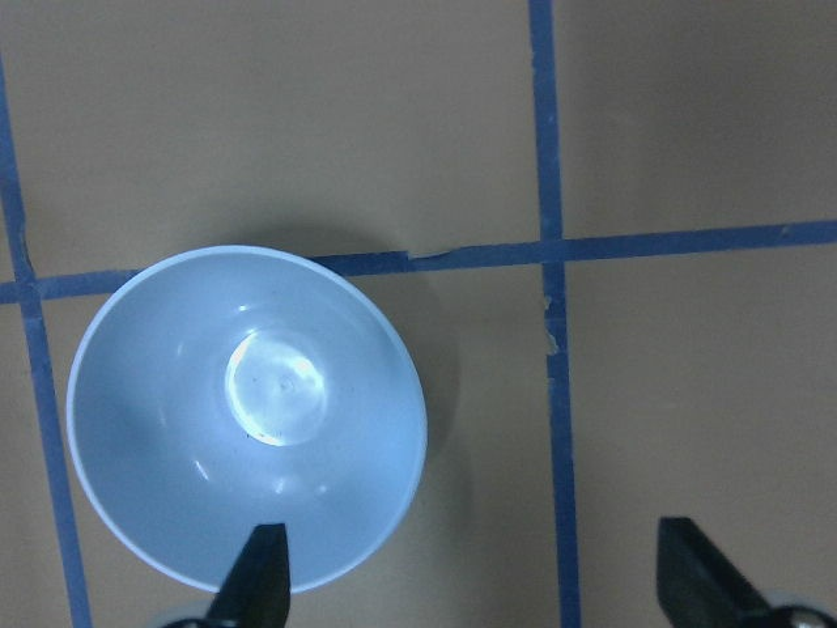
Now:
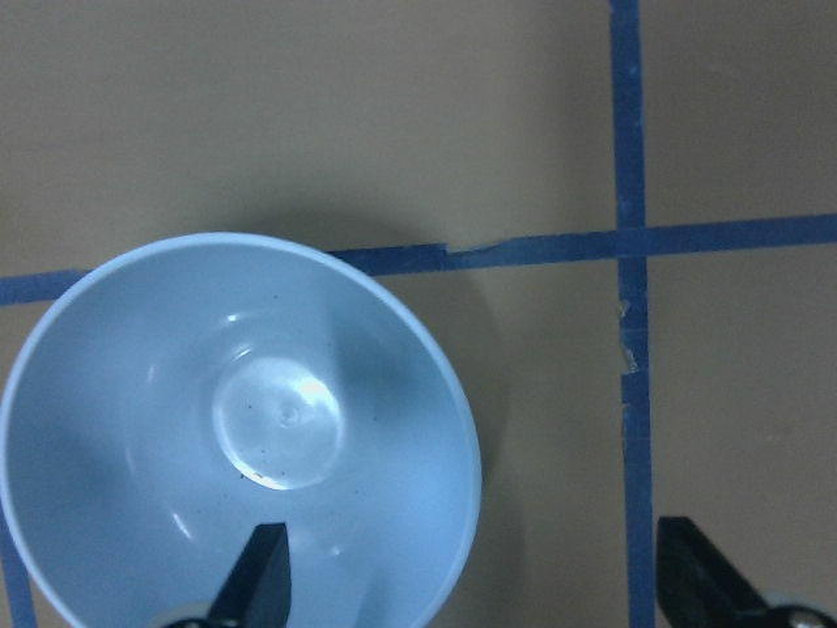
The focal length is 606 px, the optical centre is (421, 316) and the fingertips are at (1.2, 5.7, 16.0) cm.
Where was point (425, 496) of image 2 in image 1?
[390, 448]
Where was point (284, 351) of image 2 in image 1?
[281, 335]
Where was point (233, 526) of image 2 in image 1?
[241, 472]
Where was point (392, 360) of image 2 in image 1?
[365, 343]
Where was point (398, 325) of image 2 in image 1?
[368, 316]
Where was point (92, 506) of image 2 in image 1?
[135, 456]
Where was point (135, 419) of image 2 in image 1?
[166, 389]
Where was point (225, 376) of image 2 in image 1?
[235, 355]
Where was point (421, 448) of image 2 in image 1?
[387, 411]
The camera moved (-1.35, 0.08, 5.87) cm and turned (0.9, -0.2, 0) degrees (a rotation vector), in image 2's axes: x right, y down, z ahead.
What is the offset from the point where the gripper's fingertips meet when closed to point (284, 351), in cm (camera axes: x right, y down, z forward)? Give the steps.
Same point in image 1: (281, 335)
Lens distortion: small
Without the rotation = (281, 335) rotated by (-0.9, 0.2, 0) degrees = (283, 345)
Disparity in y = 345 - 351 = -6 px, too small to triangulate
Estimated depth ~ 20.8 cm
Right of the camera = (x - centre x) * depth / focal length = (284 - 421) * 20.8 / 606 = -4.7 cm
Down from the camera = (y - centre y) * depth / focal length = (351 - 316) * 20.8 / 606 = 1.2 cm
Offset = (right, down, depth) - fingertips = (-4.7, 1.2, 20.8) - (1.2, 5.7, 16.0) = (-5.9, -4.5, 4.8) cm
Between the fingers? no
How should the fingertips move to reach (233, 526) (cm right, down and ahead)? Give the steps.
Same point in image 1: (241, 472)
Lens distortion: small
Without the rotation = (241, 472) rotated by (-0.9, 0.2, 0) degrees = (243, 482)
Disparity in y = 482 - 526 = -44 px
Pixels from centre = 482 - 316 = 166 px
Depth = (focal length * move down - pixels from centre * move ahead) / disparity = (606 * 0.08 - 166 * 5.87) / (-44) = (48.48 - 974.42) / (-44) = -925.94 / (-44) = 21.0 cm
Right of the camera = (x - centre x) * depth / focal length = (233 - 421) * 21.0 / 606 = -6.5 cm
Down from the camera = (y - centre y) * depth / focal length = (526 - 316) * 21.0 / 606 = 7.3 cm
Offset = (right, down, depth) - fingertips = (-6.5, 7.3, 21.0) - (1.2, 5.7, 16.0) = (-7.7, 1.6, 5.0) cm
Between the fingers? no
